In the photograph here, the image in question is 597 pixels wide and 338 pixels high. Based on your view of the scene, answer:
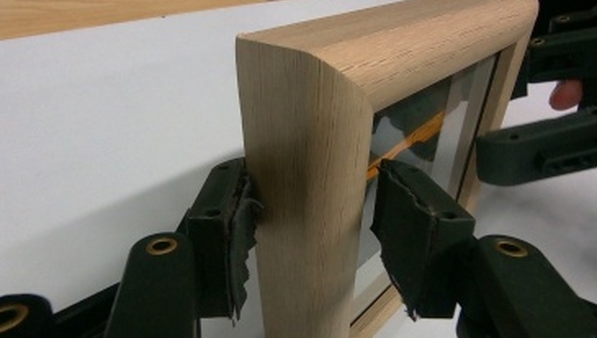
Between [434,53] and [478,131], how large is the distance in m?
0.079

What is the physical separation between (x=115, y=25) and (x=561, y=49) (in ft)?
0.908

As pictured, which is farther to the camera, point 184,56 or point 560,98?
point 184,56

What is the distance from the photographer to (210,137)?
21.0 cm

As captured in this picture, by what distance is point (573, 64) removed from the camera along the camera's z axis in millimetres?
169

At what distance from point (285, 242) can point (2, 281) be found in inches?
4.82

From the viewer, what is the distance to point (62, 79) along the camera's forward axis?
8.27 inches

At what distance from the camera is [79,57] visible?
0.741 ft

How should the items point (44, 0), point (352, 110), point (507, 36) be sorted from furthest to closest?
1. point (44, 0)
2. point (507, 36)
3. point (352, 110)

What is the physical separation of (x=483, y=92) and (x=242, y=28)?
0.726 feet

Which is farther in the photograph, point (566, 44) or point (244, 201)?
point (566, 44)

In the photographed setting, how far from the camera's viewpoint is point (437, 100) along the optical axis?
0.423 ft

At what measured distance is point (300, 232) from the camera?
0.274 ft

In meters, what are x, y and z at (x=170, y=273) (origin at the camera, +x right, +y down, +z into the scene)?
(-0.022, 0.018, 0.060)

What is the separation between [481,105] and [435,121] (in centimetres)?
2.2

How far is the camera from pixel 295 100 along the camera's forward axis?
0.070m

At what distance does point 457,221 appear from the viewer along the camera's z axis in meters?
0.068

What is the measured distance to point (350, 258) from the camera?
9.0 cm

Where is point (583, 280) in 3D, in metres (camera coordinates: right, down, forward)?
(0.169, 0.066, 0.216)

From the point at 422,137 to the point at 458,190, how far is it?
51 millimetres

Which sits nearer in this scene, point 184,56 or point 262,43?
point 262,43

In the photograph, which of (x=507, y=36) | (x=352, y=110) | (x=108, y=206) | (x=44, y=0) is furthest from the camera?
(x=44, y=0)

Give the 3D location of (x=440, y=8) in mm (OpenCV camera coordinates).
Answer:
(40, -45, 103)
